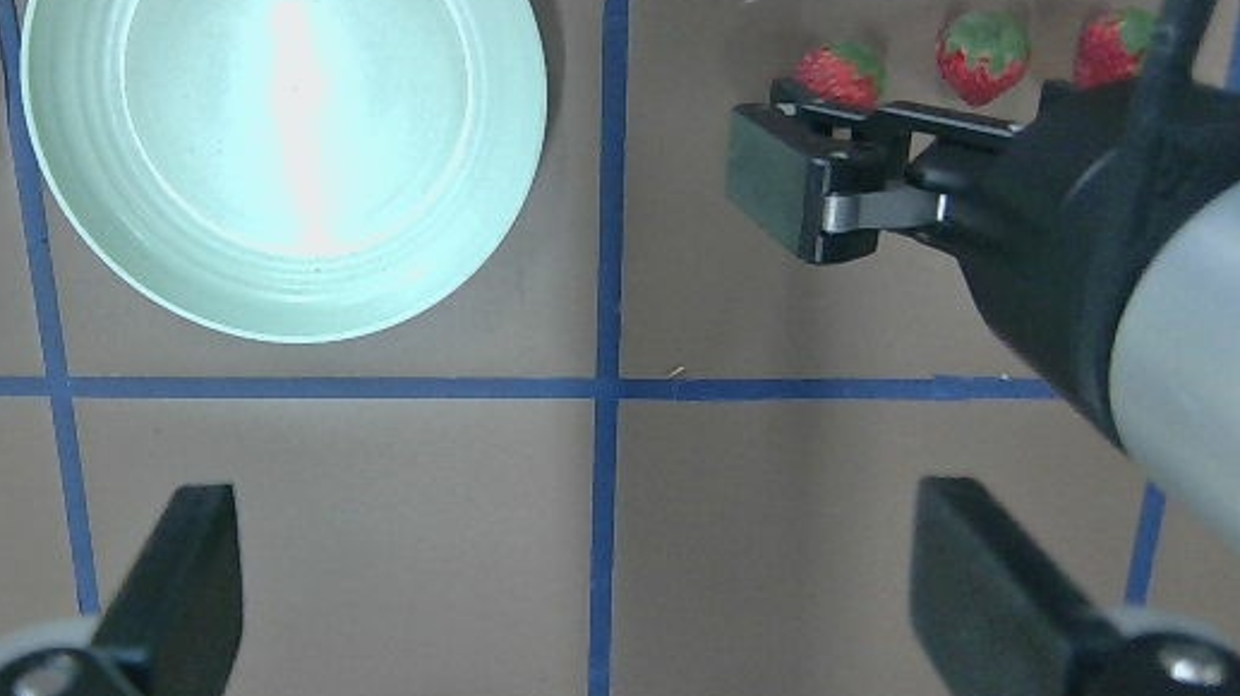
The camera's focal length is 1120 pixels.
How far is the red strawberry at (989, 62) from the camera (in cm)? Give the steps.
True size ≈ 3.3 cm
Opposite edges: (955, 17), (1009, 88)
Size in pixels = sqrt((1009 - 955)^2 + (88 - 17)^2) = 89 px
Distance from the camera = focal length * true size / size in pixels = 1120 * 3.3 / 89 = 41.5 cm
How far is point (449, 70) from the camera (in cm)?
43.3
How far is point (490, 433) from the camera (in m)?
0.49
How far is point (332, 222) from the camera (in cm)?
45.4
